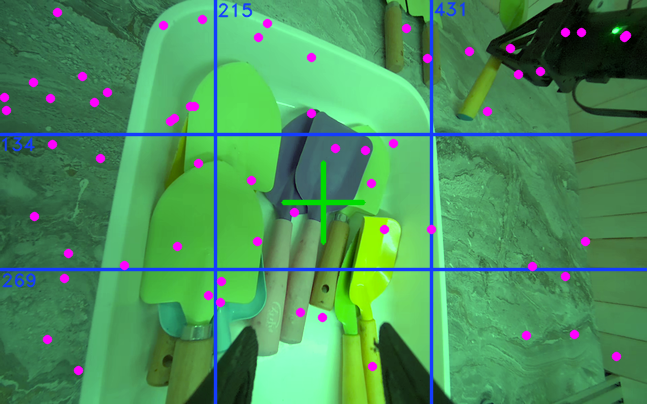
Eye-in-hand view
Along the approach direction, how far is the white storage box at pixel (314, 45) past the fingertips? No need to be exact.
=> About 159 millimetres.
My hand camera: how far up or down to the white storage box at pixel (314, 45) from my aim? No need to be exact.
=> 115 millimetres up.
